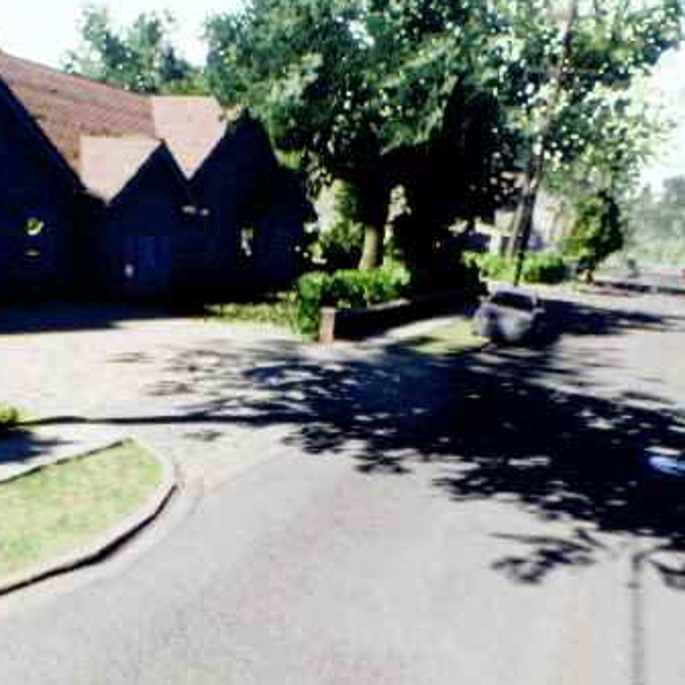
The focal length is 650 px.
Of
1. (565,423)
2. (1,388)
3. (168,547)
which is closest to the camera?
(168,547)

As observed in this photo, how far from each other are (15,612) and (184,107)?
97.3 ft

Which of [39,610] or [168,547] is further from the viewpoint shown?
[168,547]

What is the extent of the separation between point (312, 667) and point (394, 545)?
246cm

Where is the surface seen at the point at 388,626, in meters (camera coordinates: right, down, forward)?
(0.42, 2.62, 5.66)

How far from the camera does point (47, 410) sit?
10.6 m

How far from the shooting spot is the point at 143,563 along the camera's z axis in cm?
626

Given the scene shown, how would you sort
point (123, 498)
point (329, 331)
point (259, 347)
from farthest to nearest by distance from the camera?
point (329, 331) > point (259, 347) > point (123, 498)

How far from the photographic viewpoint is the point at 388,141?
23559mm

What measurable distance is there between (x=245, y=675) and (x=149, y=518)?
110 inches

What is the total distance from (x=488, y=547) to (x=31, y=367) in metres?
10.1

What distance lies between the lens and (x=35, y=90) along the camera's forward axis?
2528 cm

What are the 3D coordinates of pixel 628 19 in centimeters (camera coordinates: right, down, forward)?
(1881, -2073, 4962)

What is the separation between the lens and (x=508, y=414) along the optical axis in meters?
13.6

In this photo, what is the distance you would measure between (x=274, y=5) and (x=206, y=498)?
22.8m

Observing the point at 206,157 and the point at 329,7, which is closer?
the point at 329,7

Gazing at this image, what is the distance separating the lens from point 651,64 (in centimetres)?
5151

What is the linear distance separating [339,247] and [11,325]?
2176 cm

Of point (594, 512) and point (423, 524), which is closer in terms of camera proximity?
point (423, 524)

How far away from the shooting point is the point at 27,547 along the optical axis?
6.08 meters

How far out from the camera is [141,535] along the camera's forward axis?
6.80m

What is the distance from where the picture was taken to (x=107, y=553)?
249 inches

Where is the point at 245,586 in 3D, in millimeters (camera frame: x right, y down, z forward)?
(-957, 2405, 6062)
